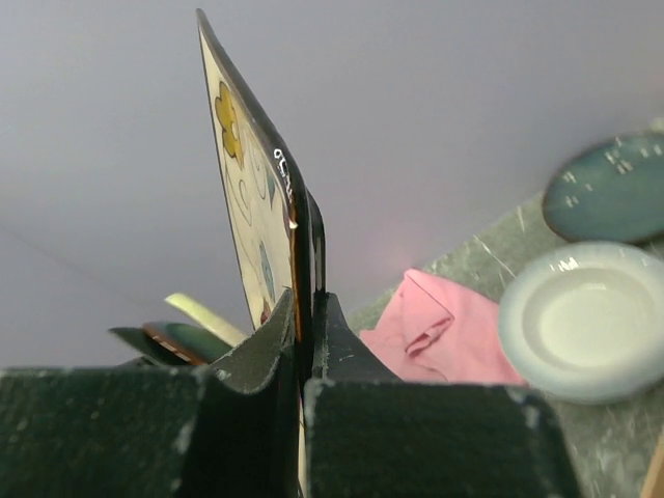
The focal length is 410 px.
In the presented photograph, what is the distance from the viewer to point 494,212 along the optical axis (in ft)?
2.42

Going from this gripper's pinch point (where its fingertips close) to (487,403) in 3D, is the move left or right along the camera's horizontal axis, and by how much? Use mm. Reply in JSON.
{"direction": "right", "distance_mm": 18}

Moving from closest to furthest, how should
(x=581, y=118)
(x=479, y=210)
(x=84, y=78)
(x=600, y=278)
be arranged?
(x=600, y=278), (x=84, y=78), (x=581, y=118), (x=479, y=210)

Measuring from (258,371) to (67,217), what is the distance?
75.3 cm

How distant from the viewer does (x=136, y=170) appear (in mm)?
644

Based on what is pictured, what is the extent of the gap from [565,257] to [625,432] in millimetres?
219

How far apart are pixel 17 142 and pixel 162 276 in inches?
12.28

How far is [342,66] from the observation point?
57.2 centimetres

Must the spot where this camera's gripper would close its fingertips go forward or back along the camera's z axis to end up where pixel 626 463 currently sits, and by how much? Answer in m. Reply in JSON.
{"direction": "forward", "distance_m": 0.274}

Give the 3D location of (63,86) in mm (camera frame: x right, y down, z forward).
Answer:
(-373, -231, 561)

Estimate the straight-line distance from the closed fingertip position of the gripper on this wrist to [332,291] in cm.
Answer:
68.4

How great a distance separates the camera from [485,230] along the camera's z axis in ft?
2.46

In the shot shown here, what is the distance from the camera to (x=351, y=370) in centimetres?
7.8

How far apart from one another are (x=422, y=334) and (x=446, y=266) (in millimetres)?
159

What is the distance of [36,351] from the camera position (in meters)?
0.61

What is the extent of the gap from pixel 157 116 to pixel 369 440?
0.66 m

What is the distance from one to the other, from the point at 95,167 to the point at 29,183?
4.48 inches

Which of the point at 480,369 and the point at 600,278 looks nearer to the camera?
the point at 600,278

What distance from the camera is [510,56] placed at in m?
0.58

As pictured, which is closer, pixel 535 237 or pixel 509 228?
pixel 535 237

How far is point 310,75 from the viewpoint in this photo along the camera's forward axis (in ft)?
1.89

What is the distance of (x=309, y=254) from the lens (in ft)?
0.39

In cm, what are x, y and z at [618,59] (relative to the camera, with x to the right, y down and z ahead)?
(42.3, -28.2, 59.0)

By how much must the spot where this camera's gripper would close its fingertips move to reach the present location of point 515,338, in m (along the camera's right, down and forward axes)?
(0.250, 0.098, 0.385)

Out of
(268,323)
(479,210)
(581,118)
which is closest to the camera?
(268,323)

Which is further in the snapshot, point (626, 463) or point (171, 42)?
point (171, 42)

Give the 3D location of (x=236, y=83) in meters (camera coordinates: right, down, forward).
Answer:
(-0.034, -0.060, 0.144)
